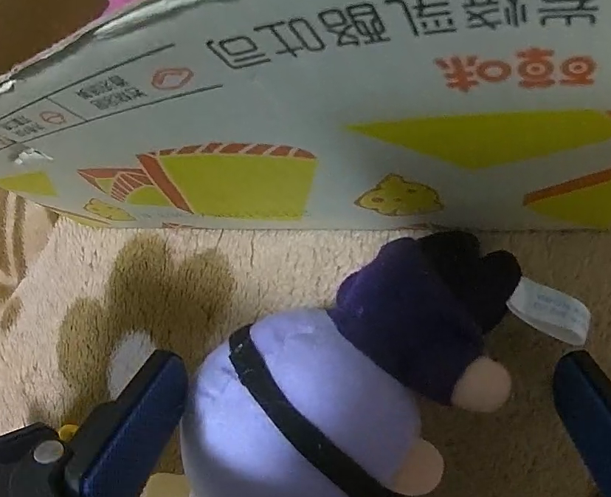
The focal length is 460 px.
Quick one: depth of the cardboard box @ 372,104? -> 7.5 centimeters
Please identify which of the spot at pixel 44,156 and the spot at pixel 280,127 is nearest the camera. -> the spot at pixel 280,127
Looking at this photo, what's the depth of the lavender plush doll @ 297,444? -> 9.0 centimeters
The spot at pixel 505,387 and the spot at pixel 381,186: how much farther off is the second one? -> 2.1 centimeters
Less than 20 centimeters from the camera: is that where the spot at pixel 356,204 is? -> yes
